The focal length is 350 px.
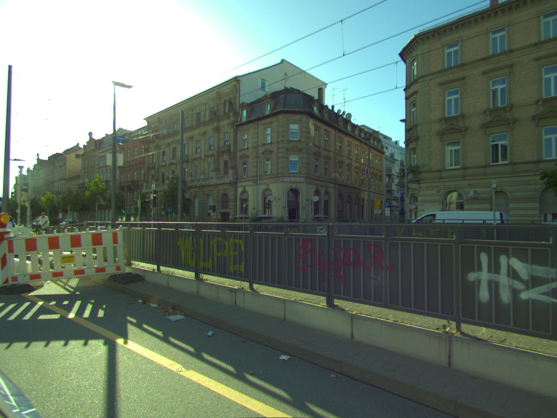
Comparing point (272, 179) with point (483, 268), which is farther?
point (272, 179)

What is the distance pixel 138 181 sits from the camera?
6332cm

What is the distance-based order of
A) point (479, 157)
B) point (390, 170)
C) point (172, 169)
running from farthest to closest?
point (390, 170)
point (172, 169)
point (479, 157)

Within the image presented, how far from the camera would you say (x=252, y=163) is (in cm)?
4156

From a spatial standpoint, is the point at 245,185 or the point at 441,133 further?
the point at 245,185

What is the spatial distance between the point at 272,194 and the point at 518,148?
23.1 metres

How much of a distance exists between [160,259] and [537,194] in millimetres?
24466

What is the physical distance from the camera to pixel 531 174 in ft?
73.7

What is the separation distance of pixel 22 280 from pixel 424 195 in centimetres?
2628

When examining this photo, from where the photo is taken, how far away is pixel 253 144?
41.2 m

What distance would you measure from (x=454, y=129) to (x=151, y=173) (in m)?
48.6

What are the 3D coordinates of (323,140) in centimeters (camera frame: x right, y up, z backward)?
(547, 810, -4217)

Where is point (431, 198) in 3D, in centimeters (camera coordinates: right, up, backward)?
(1181, 83, -2693)

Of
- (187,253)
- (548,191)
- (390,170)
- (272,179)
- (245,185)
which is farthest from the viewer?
(390,170)

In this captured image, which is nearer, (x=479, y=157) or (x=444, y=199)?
(x=479, y=157)

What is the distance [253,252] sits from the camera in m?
5.01

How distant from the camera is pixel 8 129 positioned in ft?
63.7

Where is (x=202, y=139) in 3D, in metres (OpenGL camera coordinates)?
(-10.87, 9.64, -49.22)

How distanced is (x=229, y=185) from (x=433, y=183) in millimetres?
24992

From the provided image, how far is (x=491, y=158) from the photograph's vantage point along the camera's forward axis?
80.2 ft

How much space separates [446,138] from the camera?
1036 inches

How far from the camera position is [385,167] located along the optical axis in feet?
202

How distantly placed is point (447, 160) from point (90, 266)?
25.4 meters
